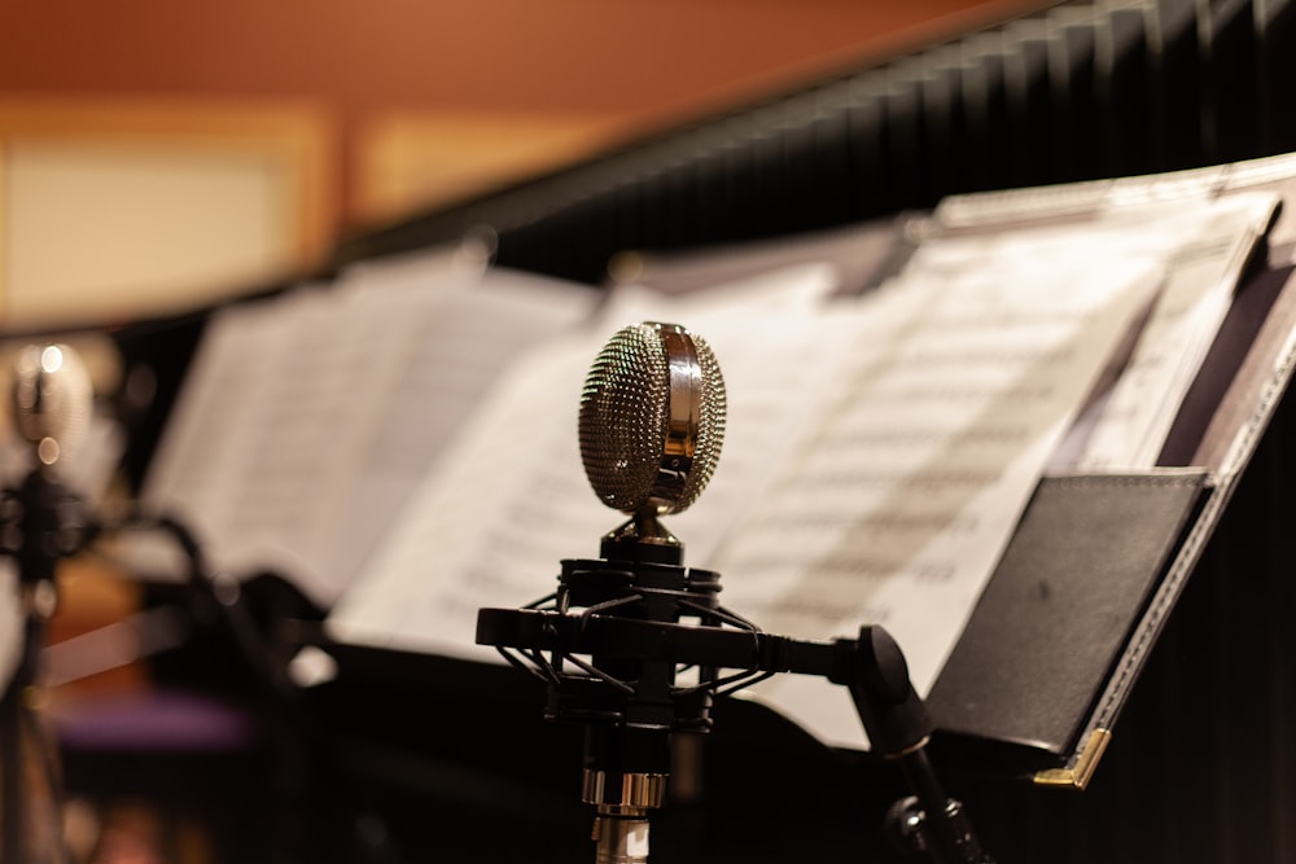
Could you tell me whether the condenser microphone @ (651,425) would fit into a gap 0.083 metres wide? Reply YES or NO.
YES
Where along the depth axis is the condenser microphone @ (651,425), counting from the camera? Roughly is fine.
91 centimetres.
